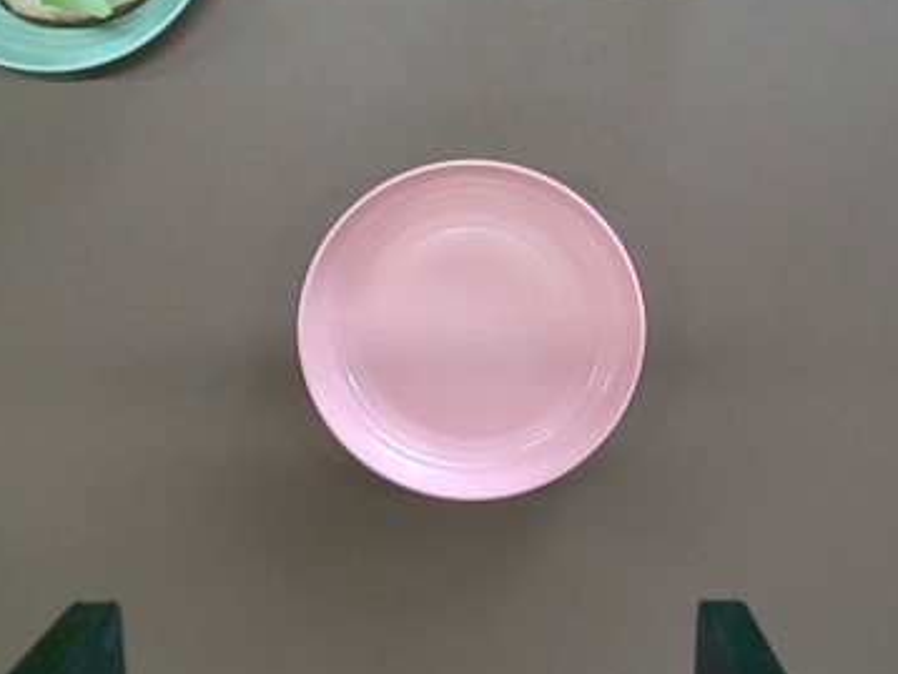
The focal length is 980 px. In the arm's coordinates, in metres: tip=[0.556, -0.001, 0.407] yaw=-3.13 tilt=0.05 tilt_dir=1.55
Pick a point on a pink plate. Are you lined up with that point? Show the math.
Pink plate: at (470, 301)
Where the gripper would land: (458, 263)
Error right in the picture ≈ 0.006 m
Error up in the picture ≈ -0.023 m
Picture right, in the arm's axes = (cos(yaw), sin(yaw)) = (cos(-3.13), sin(-3.13)) = (-1.000, -0.012)
Picture up, in the arm's axes = (-sin(yaw), cos(yaw)) = (0.012, -1.000)
Move = error right × picture right + error up × picture up = 0.006 × (-1.000, -0.012) + (-0.023) × (0.012, -1.000) = (-0.006, 0.023) m
New position = tip + move = (0.556, -0.001) + (-0.006, 0.023) = (0.550, 0.022) m
Distance to move = √((-0.006)² + 0.023²) = 0.024 m
Lined up (within 0.02 m)? 0.024 ≥ 0.02, so no
